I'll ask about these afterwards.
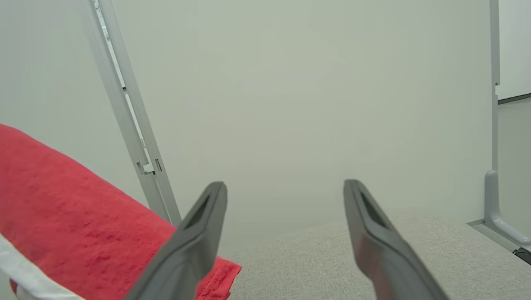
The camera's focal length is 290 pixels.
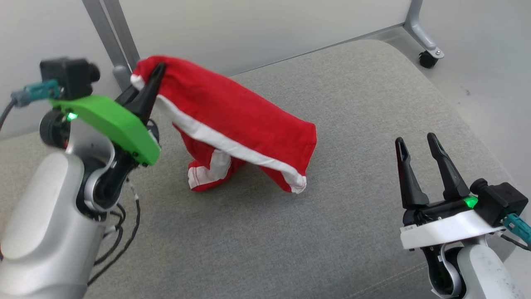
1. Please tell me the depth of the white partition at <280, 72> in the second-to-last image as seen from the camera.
78.3cm
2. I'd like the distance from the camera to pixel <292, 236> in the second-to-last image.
52.1cm
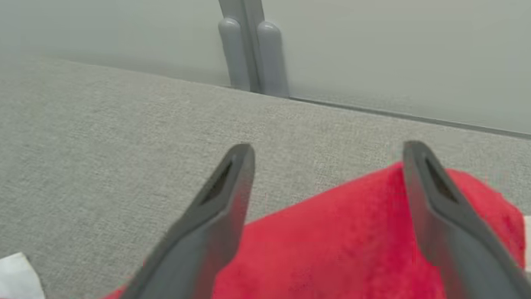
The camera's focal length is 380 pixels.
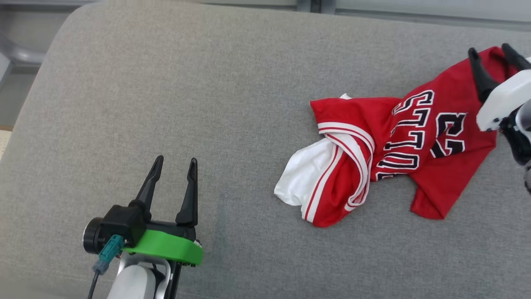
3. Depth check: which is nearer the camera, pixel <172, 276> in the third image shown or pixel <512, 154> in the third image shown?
pixel <172, 276> in the third image shown
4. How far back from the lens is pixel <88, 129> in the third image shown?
30.9cm
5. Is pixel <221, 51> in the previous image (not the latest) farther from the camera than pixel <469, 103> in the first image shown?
no
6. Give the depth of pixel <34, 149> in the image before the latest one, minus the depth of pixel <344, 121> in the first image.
-51.5cm
